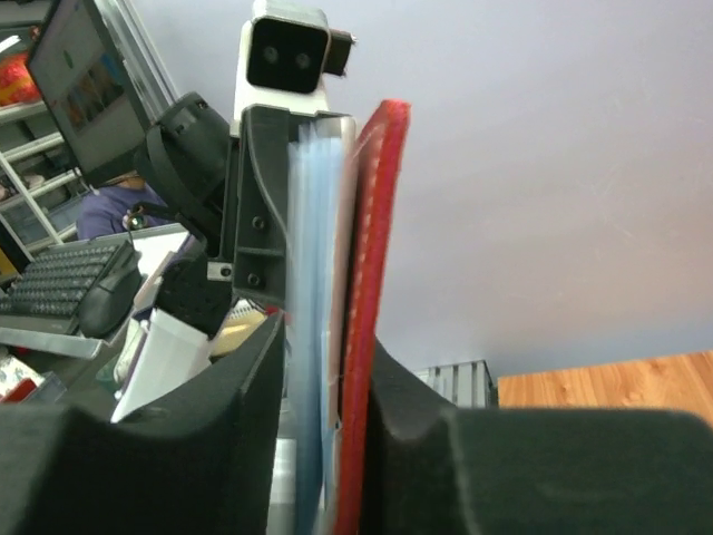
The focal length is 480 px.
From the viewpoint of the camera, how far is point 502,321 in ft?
2.38

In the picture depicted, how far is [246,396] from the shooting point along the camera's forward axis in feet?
0.29

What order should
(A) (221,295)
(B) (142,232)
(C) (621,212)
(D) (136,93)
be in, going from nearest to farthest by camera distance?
(A) (221,295) < (D) (136,93) < (C) (621,212) < (B) (142,232)

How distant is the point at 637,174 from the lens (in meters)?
0.59

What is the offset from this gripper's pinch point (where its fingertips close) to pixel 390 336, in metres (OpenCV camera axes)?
(0.067, 0.093, 0.636)

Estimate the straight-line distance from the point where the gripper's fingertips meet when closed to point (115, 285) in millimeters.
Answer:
475

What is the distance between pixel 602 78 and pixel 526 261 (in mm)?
243

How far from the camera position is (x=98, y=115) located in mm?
584

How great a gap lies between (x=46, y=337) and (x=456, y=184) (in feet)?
1.83

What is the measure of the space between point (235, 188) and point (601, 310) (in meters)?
0.59

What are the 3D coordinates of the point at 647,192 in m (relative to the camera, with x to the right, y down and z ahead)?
(0.353, -0.091, 0.593)

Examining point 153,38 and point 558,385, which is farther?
point 558,385

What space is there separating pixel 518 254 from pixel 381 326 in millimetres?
241

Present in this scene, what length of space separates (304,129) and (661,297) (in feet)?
1.96

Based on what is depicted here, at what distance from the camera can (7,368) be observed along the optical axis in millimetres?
3087

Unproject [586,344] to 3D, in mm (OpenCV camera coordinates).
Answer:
(333, 113, 709)

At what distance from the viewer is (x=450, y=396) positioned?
2.399 feet

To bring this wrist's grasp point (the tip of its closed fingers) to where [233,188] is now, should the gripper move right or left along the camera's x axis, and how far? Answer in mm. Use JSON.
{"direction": "left", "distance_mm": 58}

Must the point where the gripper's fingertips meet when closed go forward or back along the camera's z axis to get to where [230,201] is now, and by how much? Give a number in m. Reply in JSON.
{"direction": "forward", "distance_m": 0.122}

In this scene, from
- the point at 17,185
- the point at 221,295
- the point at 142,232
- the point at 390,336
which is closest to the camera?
the point at 221,295

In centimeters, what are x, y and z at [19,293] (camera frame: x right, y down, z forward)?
(-52.5, 4.1, 71.8)

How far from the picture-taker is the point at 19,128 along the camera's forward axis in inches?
140.82

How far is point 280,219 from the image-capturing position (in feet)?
0.71

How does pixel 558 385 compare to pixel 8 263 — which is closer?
pixel 558 385

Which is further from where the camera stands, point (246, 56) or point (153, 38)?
point (153, 38)

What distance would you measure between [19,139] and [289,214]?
4.34 meters

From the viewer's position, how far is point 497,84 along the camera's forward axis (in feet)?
1.87
